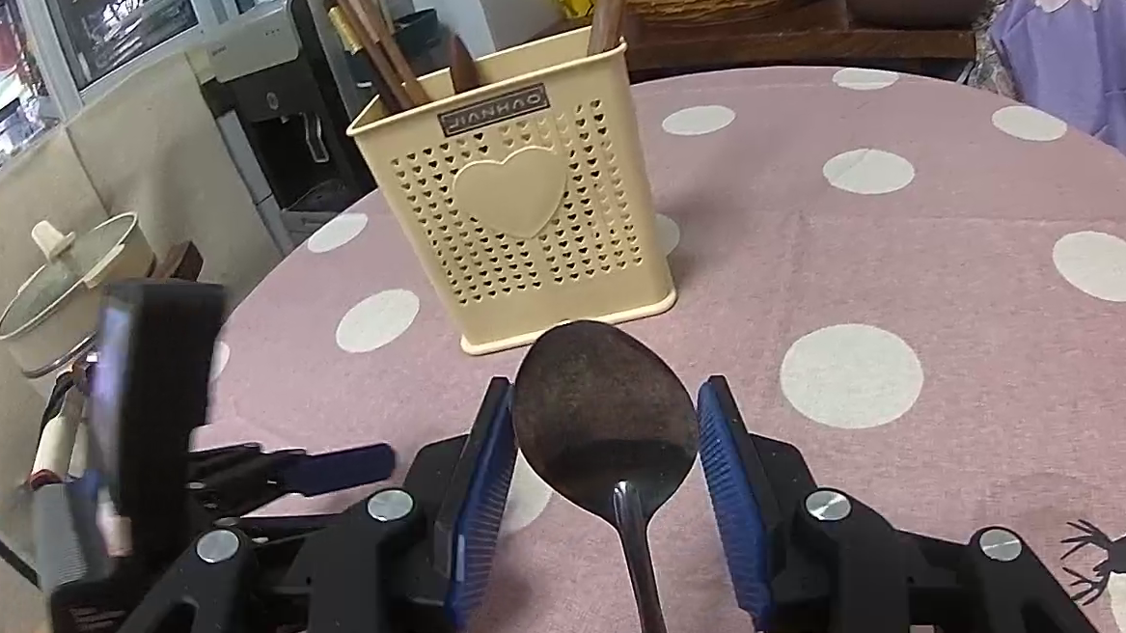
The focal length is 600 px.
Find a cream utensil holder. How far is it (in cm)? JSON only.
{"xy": [518, 188], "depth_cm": 29.2}
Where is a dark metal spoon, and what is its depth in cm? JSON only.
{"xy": [604, 419], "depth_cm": 11.4}
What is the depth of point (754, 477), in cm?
8.6
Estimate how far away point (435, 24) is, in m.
0.98
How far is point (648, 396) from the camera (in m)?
0.12
